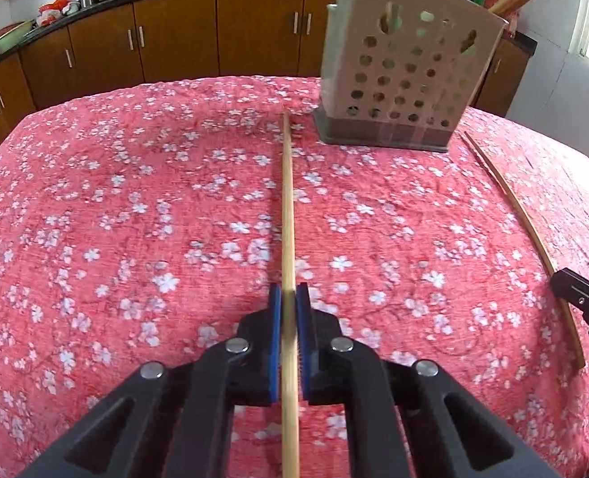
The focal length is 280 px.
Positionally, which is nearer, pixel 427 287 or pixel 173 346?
pixel 173 346

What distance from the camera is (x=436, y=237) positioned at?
0.164 m

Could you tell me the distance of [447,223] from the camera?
17.3cm

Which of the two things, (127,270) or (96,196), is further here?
(96,196)

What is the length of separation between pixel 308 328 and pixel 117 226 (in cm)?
13.4

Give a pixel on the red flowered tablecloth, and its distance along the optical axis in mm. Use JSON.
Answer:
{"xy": [109, 224], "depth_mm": 148}

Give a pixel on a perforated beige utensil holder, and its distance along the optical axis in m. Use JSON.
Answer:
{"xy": [405, 66], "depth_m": 0.158}

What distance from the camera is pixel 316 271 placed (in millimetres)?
144

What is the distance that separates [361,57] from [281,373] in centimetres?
19.4

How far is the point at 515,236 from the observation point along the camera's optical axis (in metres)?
0.173

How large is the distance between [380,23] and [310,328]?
0.585 ft

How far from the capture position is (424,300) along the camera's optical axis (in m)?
0.137

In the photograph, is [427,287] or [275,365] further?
[427,287]

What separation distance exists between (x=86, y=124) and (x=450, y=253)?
354 mm

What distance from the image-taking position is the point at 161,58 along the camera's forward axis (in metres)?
0.972

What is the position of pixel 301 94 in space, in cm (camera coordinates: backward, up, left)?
(-26.2, 15.2, -0.8)

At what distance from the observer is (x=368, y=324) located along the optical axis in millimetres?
128

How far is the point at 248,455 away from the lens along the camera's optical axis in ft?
0.288

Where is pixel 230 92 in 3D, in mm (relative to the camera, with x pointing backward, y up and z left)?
(-255, 153, 67)
